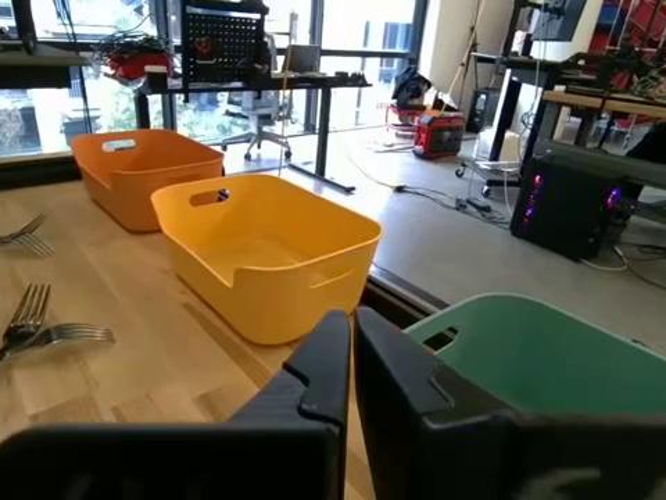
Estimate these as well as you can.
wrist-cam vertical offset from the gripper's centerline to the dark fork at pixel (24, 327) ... Down: 4.9 in.
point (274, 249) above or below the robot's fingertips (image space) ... Above.
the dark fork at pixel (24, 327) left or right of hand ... Left.
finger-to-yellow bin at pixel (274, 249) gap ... 15.4 in.
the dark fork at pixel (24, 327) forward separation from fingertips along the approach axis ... 8.3 in.
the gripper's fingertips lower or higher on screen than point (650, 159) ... Lower.
